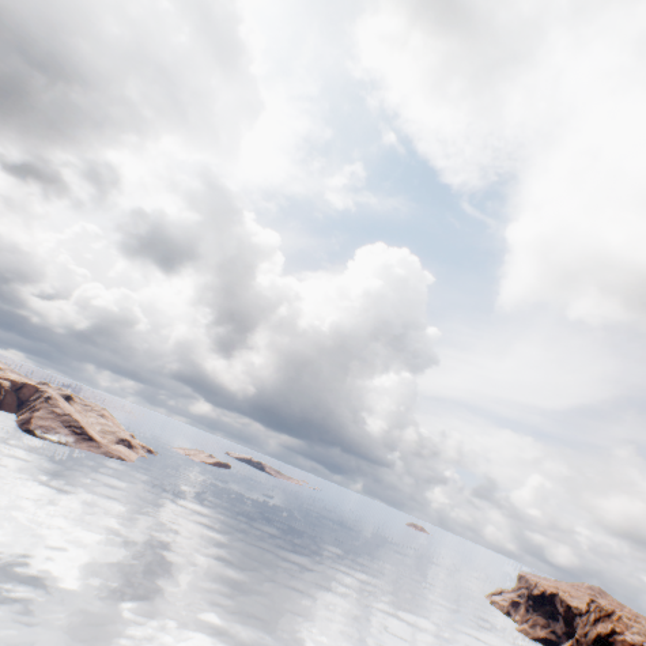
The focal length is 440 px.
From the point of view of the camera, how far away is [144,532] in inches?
2857

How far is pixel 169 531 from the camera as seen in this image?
78.4 metres

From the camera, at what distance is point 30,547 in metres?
51.9

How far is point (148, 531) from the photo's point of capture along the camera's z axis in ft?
243

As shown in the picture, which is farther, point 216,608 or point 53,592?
point 216,608

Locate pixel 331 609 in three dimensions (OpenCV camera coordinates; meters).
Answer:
(1.53, 47.02, 69.32)

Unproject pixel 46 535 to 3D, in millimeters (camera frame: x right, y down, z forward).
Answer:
(-35542, 27821, 56986)

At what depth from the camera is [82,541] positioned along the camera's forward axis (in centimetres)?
5917

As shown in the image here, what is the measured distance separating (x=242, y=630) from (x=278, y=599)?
616 inches

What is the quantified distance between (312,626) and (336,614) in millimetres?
10174

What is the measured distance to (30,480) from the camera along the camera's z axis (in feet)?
252

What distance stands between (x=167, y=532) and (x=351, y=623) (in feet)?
115

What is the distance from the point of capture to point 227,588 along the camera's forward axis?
6212 centimetres

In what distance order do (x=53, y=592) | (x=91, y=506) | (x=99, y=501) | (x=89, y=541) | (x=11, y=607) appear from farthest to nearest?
(x=99, y=501) → (x=91, y=506) → (x=89, y=541) → (x=53, y=592) → (x=11, y=607)

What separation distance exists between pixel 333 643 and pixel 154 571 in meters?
25.9

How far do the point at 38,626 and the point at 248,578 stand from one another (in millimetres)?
37083

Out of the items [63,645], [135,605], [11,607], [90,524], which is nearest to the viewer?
[63,645]

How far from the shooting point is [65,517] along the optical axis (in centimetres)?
6577

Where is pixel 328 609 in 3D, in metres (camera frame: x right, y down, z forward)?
(1.09, 46.69, 68.85)

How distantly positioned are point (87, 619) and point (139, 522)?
121 ft

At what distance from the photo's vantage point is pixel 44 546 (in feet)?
176

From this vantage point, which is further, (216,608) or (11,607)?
(216,608)
